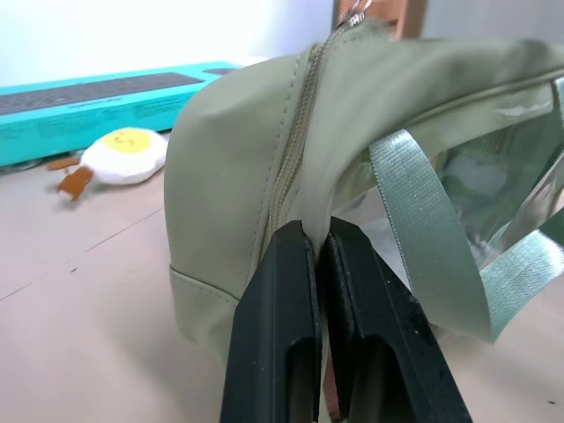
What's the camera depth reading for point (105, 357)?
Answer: Approximately 201 mm.
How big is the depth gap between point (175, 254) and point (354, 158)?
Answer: Approximately 52 mm.
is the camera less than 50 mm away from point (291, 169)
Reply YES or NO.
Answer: NO.
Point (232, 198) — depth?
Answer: Approximately 121 mm.
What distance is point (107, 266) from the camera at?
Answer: Approximately 264 mm.
